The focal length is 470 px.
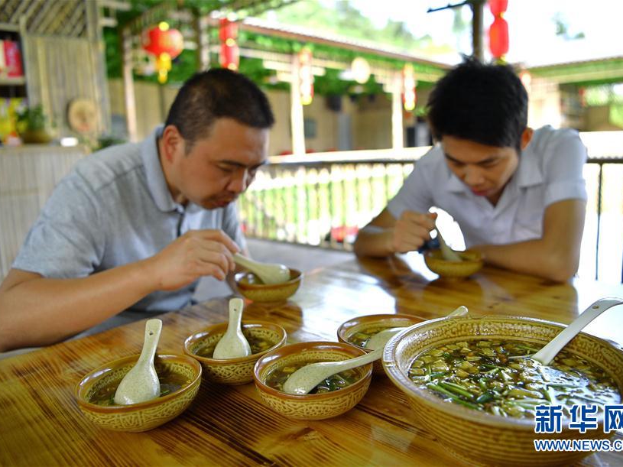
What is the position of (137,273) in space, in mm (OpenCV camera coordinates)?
(-456, 104, 1225)

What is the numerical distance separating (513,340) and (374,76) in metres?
12.9

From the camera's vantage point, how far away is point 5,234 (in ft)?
11.4

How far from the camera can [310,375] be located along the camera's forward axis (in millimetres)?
795

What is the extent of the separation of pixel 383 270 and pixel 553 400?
3.62ft

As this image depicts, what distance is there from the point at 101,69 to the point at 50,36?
2.15ft

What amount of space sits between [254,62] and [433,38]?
8.05 metres

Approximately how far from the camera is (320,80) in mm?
13641

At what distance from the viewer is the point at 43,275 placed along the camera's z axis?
1313mm

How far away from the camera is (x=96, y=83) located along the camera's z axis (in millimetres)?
5882

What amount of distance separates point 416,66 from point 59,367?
11.9 m

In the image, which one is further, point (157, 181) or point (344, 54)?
point (344, 54)

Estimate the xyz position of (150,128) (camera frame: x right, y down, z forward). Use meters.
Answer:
(-3.82, -2.51, 11.14)

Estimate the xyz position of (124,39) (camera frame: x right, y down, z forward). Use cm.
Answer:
(-332, -345, 832)

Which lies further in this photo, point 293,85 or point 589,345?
point 293,85

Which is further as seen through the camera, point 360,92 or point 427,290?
point 360,92

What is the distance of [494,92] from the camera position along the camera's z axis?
164 centimetres

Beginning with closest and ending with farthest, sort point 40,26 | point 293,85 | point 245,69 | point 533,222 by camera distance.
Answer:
1. point 533,222
2. point 40,26
3. point 293,85
4. point 245,69

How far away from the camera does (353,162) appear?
4.65 meters

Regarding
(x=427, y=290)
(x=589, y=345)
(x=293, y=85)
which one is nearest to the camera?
(x=589, y=345)

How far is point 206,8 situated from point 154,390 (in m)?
6.31

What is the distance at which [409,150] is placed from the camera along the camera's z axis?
36.9 ft

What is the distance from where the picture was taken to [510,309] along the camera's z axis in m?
1.30
